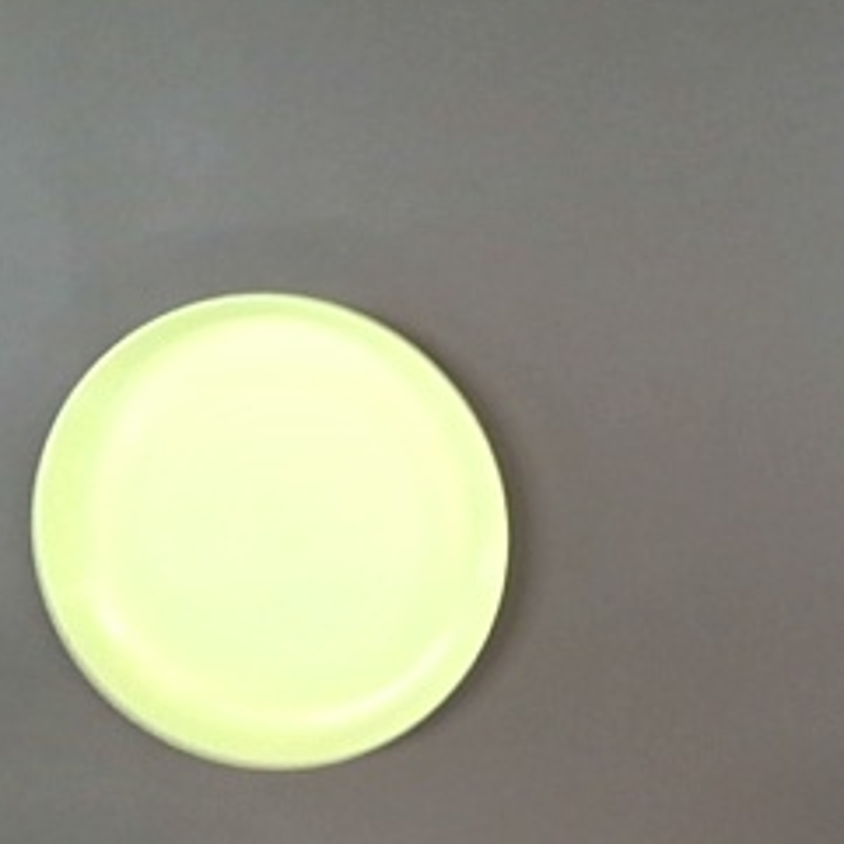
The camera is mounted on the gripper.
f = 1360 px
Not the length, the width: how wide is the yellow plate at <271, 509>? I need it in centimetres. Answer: 18.5
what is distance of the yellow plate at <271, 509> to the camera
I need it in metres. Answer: 0.538
